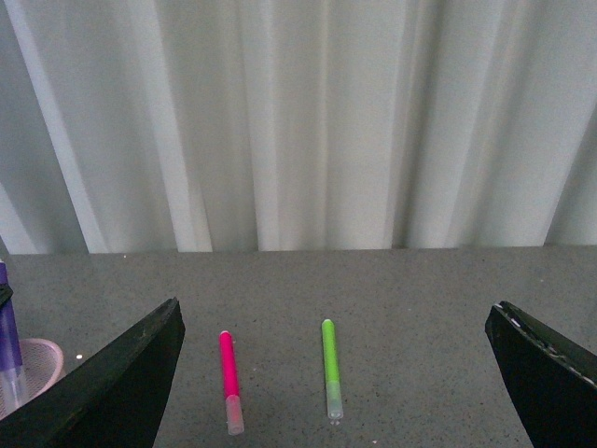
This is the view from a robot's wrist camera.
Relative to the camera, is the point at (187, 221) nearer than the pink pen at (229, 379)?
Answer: nope
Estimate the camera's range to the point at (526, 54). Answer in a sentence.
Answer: I'd say 51.9 cm.
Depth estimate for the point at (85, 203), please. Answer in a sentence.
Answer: Its depth is about 59.9 cm.
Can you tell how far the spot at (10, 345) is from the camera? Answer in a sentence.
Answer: That's 32.8 cm.
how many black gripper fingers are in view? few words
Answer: two gripper fingers
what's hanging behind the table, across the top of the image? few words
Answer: a pale grey curtain
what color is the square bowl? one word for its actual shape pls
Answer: Round
